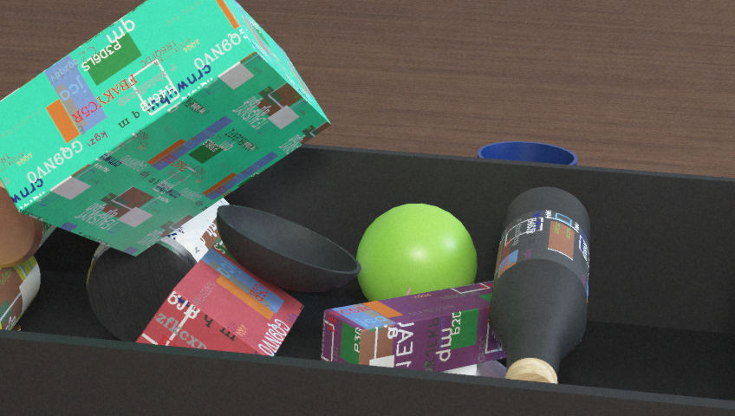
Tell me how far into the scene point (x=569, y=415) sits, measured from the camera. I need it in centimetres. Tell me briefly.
The camera sees point (x=569, y=415) at a depth of 81.5 cm.

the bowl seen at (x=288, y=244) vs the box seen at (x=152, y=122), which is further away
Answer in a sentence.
Seen from the camera, of the bowl seen at (x=288, y=244) and the box seen at (x=152, y=122) the further one is the bowl.

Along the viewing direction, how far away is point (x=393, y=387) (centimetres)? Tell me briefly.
The camera is separated from point (x=393, y=387) by 82.5 cm.

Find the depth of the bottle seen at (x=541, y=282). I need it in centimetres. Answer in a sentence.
The estimated depth of the bottle seen at (x=541, y=282) from the camera is 97.5 cm.

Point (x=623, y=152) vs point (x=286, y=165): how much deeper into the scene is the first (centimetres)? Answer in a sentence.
Subtracting the depth of point (x=286, y=165) from that of point (x=623, y=152) gives 44.2 cm.

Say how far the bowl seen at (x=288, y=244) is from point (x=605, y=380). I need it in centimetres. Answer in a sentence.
distance from the bowl seen at (x=288, y=244) to point (x=605, y=380) is roughly 23.7 cm

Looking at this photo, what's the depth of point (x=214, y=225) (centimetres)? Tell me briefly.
Point (x=214, y=225) lies at roughly 116.1 cm from the camera.

